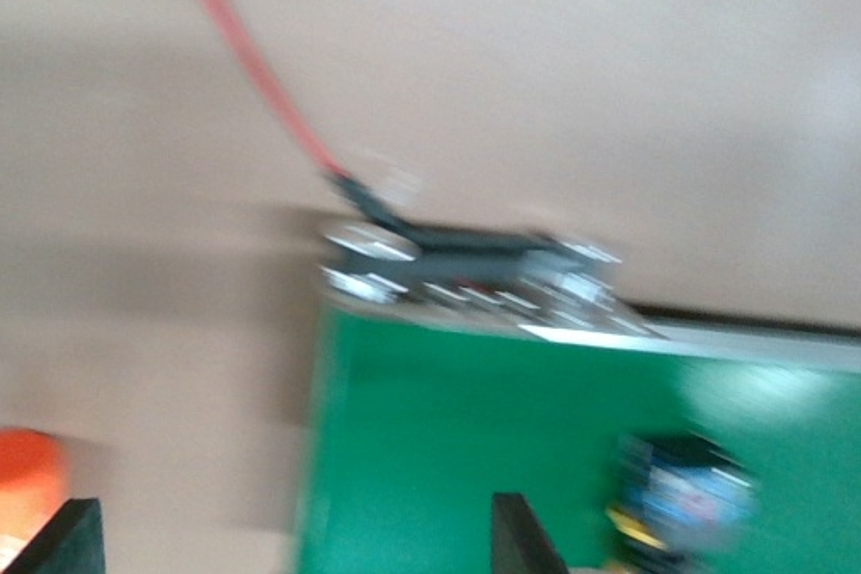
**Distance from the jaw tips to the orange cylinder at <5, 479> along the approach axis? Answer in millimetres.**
About 130 mm.

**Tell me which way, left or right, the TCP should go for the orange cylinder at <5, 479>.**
Left.

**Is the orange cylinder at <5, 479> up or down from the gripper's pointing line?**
Down.

